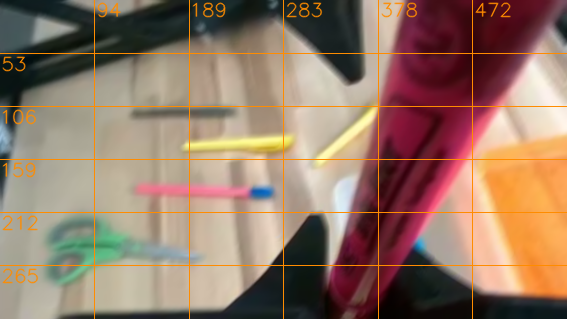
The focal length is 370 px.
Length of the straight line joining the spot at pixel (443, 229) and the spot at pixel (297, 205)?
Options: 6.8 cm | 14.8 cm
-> 14.8 cm
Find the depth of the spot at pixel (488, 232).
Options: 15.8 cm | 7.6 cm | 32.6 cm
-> 32.6 cm
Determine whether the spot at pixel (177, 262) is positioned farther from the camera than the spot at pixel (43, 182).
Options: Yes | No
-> No
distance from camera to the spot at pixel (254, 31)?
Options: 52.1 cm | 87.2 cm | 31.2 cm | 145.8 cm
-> 52.1 cm
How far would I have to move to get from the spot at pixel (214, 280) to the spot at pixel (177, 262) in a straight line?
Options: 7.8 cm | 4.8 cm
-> 4.8 cm
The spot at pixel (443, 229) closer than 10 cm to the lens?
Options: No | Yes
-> No
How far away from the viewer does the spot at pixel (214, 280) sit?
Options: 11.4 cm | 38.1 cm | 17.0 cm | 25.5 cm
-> 38.1 cm
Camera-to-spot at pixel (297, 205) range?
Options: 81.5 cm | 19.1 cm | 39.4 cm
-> 39.4 cm
